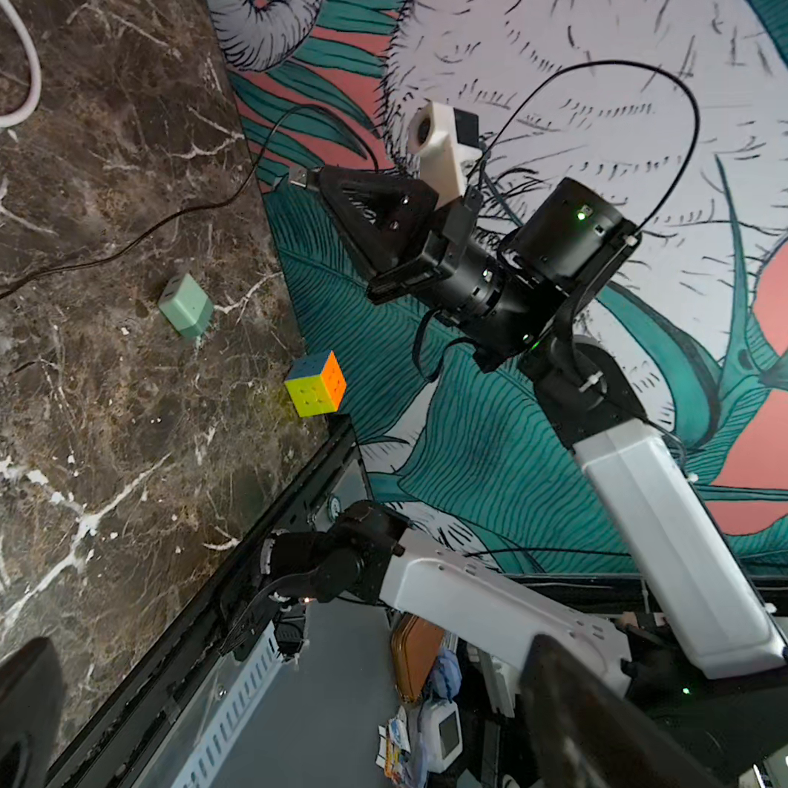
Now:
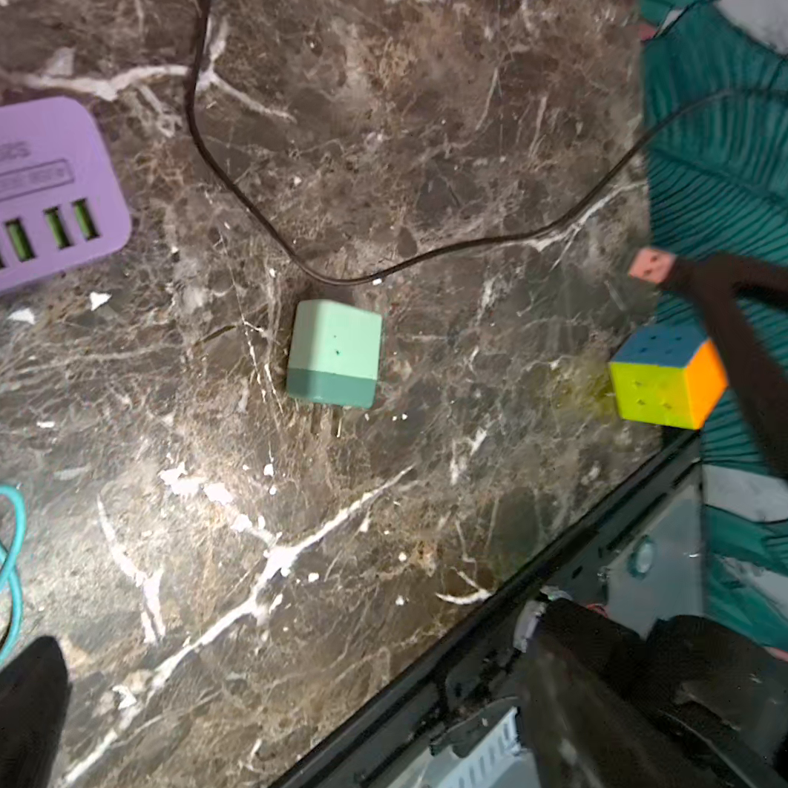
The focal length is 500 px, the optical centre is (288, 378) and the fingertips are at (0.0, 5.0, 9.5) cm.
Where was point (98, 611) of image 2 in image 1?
out of view
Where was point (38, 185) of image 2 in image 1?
out of view
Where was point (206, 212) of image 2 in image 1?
[6, 289]
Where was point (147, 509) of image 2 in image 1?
out of view
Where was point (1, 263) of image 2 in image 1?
out of view
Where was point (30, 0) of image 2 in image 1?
out of view
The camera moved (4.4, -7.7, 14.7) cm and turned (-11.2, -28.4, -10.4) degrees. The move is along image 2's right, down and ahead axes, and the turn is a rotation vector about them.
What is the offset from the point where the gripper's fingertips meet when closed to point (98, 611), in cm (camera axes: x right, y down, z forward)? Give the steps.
In image 1: out of view, so can't triangulate
Estimated depth: about 21.5 cm
Right of the camera: about -8.2 cm
Down from the camera: about 9.4 cm
Offset = (right, down, depth) - fingertips = (-8.2, 9.4, 21.5) - (0.0, 5.0, 9.5) = (-8.2, 4.4, 12.0) cm
Between the fingers? no
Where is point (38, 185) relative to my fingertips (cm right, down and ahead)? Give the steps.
In image 1: out of view, so can't triangulate
Estimated depth: about 16.3 cm
Right of the camera: about -8.1 cm
Down from the camera: about -5.9 cm
Offset = (right, down, depth) - fingertips = (-8.1, -5.9, 16.3) - (0.0, 5.0, 9.5) = (-8.1, -10.9, 6.8) cm
Between the fingers? no
